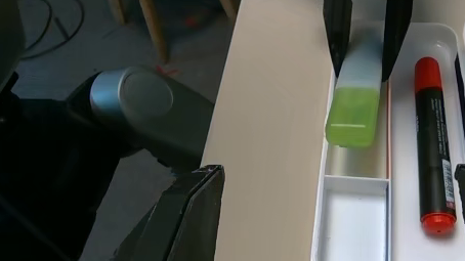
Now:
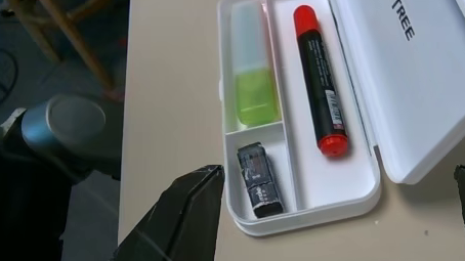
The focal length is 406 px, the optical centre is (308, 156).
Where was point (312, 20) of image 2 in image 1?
[438, 78]
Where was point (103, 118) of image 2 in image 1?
[170, 101]
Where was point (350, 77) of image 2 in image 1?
out of view
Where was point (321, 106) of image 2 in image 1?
[433, 177]
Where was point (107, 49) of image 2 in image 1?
[172, 24]
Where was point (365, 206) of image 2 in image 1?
out of view
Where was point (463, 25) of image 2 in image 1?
out of view
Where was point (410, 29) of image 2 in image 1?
out of view
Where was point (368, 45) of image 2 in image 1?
out of view
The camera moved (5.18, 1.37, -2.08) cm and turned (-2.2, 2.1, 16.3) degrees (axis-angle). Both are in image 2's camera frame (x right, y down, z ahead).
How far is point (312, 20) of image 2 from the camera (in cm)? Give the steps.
Match in image 1: (438, 78)
Lens distortion: small
Corrected for the turn = (438, 78) rotated by (2.2, -2.1, -16.3) degrees = (394, 31)
Parallax in x = 394 - 312 = 82 px
Pixels from centre = 394 - 308 = 86 px
Depth = (focal length * move right - pixels from centre * move ahead) / parallax = (406 * 5.18 - 86 * (-2.08)) / 82 = (2103.08 - (-178.88)) / 82 = 2281.96 / 82 = 27.8 cm
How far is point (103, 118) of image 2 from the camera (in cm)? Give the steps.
Match in image 1: (170, 101)
Lens distortion: small
Corrected for the turn = (170, 101) rotated by (2.2, -2.1, -16.3) degrees = (140, 128)
Parallax in x = 140 - 103 = 37 px
Pixels from centre = 140 - 308 = -168 px
Depth = (focal length * move right - pixels from centre * move ahead) / parallax = (406 * 5.18 - (-168) * (-2.08)) / 37 = (2103.08 - 349.44) / 37 = 1753.64 / 37 = 47.4 cm
